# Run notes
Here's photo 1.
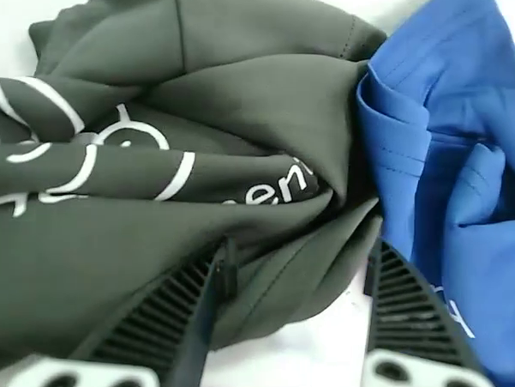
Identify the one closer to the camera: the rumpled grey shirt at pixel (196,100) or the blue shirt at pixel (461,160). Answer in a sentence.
Comparing the rumpled grey shirt at pixel (196,100) and the blue shirt at pixel (461,160), the smaller distance from the camera belongs to the rumpled grey shirt.
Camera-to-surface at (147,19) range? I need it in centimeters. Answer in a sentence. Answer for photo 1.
Looking through the camera, the surface at (147,19) is about 13.9 cm away.
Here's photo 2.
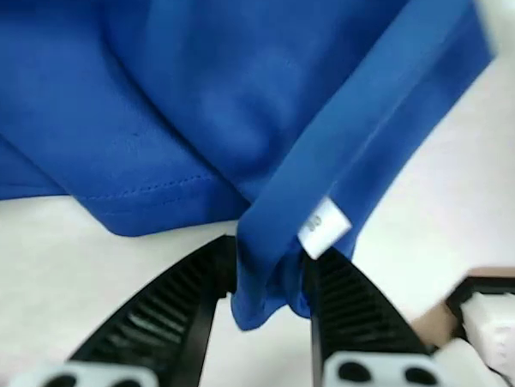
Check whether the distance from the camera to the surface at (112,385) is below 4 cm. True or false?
false
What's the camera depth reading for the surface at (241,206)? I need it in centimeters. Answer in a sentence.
The distance from the camera to the surface at (241,206) is 14.7 cm.
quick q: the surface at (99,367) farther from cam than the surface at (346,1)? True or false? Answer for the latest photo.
false
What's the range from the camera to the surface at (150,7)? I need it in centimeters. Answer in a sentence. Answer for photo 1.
The surface at (150,7) lies at roughly 14.1 cm from the camera.
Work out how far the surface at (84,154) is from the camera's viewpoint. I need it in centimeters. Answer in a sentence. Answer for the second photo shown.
Measured from the camera, the surface at (84,154) is 13.2 cm away.
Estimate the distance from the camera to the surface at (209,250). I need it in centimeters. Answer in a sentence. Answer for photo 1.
From the look of it, the surface at (209,250) is 12.2 cm from the camera.
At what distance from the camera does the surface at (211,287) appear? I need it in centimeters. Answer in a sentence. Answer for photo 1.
The surface at (211,287) has a depth from the camera of 11.2 cm.
